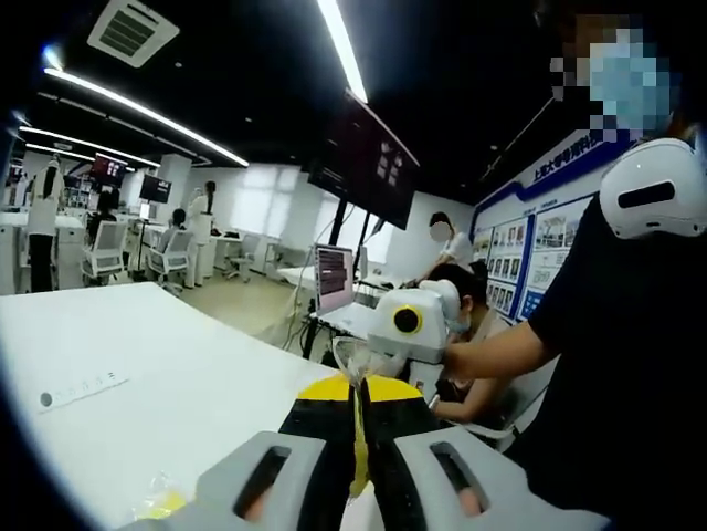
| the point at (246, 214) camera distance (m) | 4.823 |
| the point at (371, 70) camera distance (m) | 1.607 |
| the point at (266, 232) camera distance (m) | 4.755 |
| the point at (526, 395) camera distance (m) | 0.602 |
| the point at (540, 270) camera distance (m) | 1.606 |
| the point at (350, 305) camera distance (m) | 0.993 |
